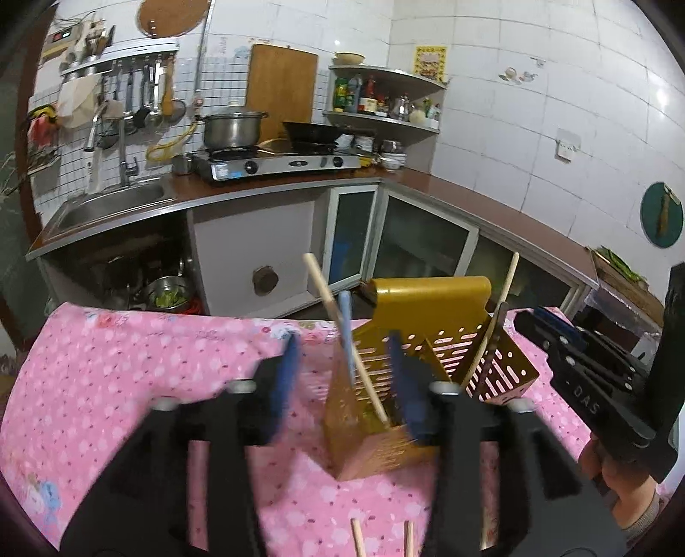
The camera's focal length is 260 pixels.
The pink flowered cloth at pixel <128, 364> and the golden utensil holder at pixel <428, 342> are 339 millimetres apart.
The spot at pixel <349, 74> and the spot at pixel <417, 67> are 516 millimetres apart.
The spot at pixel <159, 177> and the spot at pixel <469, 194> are 1597 millimetres apart.
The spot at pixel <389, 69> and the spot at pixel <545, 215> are 1219 millimetres apart.
